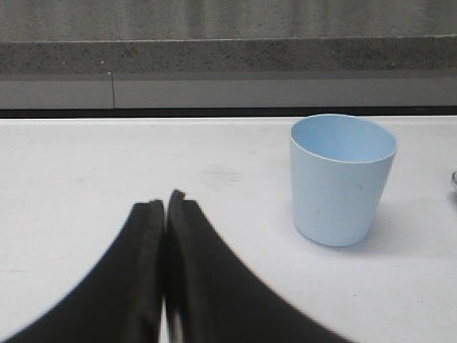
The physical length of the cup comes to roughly 10.4 cm.
